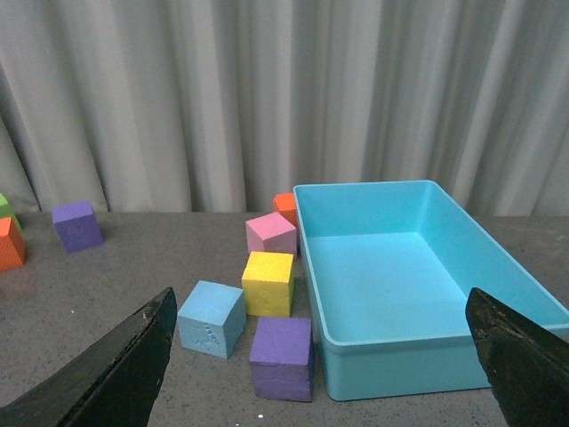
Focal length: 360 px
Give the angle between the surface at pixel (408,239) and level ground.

1 deg

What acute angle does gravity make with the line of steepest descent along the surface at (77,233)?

3 deg

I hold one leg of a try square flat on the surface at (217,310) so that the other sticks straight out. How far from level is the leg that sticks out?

87 deg

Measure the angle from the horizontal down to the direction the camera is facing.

29 deg

